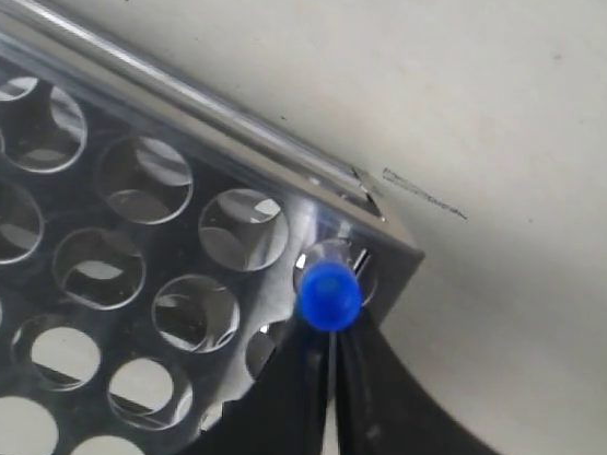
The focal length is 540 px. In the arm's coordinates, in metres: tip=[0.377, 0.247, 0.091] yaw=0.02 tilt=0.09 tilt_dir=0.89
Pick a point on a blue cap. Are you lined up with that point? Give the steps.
Blue cap: at (329, 289)
Going straight down, the gripper lands at: (316, 204)
Gap right in the image ≈ -0.003 m
Gap up in the image ≈ 0.020 m, ignoring height (the point only appears below the landing spot because of the viewpoint)
Image right, in the arm's axes = (cos(yaw), sin(yaw)) = (cos(0.02), sin(0.02)) = (1.000, 0.020)
Image up, in the arm's axes = (-sin(yaw), cos(yaw)) = (-0.020, 1.000)
Move = gap right × image right + gap up × image up = -0.003 × (1.000, 0.020) + 0.020 × (-0.020, 1.000) = (-0.003, 0.020) m
Goal = tip + move = (0.377, 0.247) + (-0.003, 0.020) = (0.374, 0.267) m
Distance to move = √((-0.003)² + 0.020²) = 0.02022 m
Lined up (within 0.02 m)? 0.02022 ≥ 0.02, so no
